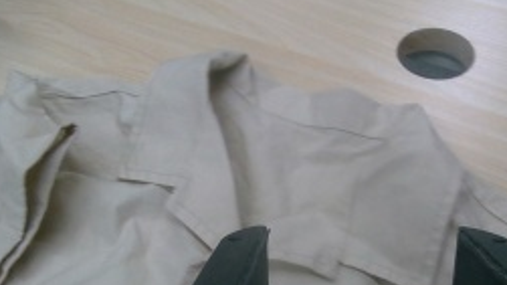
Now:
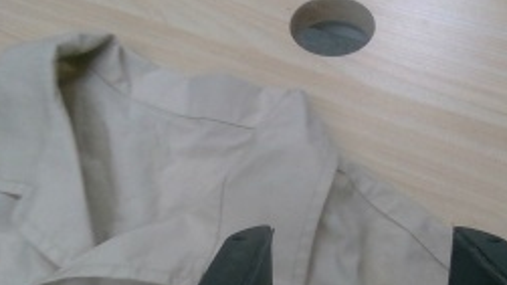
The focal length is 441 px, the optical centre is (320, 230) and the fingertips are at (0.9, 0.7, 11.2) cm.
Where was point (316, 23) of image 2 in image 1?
[414, 52]
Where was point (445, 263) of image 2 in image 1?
out of view
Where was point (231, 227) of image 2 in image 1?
[362, 222]
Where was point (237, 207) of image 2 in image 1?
[369, 204]
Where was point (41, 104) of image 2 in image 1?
[195, 109]
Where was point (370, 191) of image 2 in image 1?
[484, 196]
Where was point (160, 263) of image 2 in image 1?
[303, 249]
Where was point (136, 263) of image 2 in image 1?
[283, 248]
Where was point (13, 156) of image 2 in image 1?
[166, 153]
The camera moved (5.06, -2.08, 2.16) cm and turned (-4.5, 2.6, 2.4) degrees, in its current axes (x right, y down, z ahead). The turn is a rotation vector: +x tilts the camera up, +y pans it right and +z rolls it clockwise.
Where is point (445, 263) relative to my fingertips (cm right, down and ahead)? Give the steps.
Match in image 1: out of view, so can't triangulate
Depth by eye ≈ 19.7 cm
Right of the camera = (x − centre x) × depth / focal length = (445 − 320) × 19.7 / 441 = 5.6 cm
Down from the camera = (y − centre y) × depth / focal length = (263 − 230) × 19.7 / 441 = 1.5 cm
Offset = (right, down, depth) − fingertips = (5.6, 1.5, 19.7) − (0.9, 0.7, 11.2) = (4.7, 0.8, 8.5) cm
Would closing now pinch that exact spot? no
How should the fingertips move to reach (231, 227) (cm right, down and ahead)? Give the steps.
Match in image 1: (362, 222)
Lens distortion: small
Corrected for the turn = (362, 222) rotated by (4.5, -2.6, -2.4) degrees = (341, 186)
Disparity in x = 341 − 231 = 110 px
Pixels from centre = 341 − 320 = 21 px
Depth = (focal length × move right − pixels from centre × move ahead) / disparity = (441 × 5.06 − 21 × 2.16) / 110 = (2231.46 − 45.36) / 110 = 2186.1 / 110 = 19.9 cm
Right of the camera = (x − centre x) × depth / focal length = (231 − 320) × 19.9 / 441 = -4.0 cm
Down from the camera = (y − centre y) × depth / focal length = (227 − 230) × 19.9 / 441 = -0.1 cm
Offset = (right, down, depth) − fingertips = (-4.0, -0.1, 19.9) − (0.9, 0.7, 11.2) = (-4.9, -0.8, 8.7) cm
Would closing now pinch that exact spot? no
